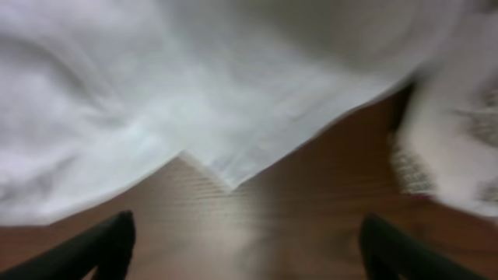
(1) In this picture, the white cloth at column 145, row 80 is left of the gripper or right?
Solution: left
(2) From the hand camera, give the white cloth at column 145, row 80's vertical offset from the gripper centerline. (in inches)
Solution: up by 1.2 inches
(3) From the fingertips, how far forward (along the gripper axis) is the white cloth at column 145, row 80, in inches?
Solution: ~5.1 inches
